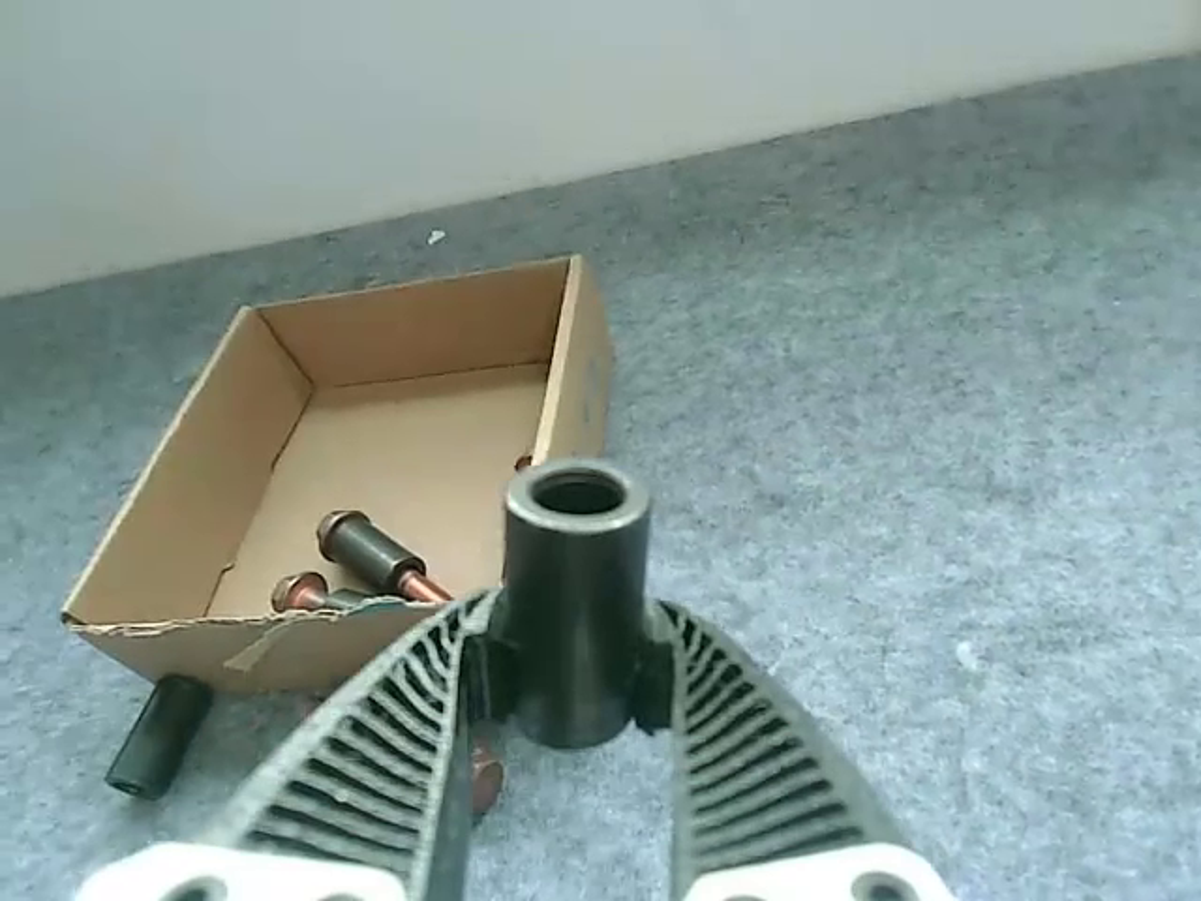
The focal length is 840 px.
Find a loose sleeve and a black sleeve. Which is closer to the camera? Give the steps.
Loose sleeve: pixel (156, 738), depth ≈ 26.9 cm
Black sleeve: pixel (573, 601), depth ≈ 9.9 cm
Compare the depths: 9.9 < 26.9
Closer to the camera: black sleeve
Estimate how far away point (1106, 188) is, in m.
0.355
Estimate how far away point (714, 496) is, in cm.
29.6
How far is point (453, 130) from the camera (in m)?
0.453
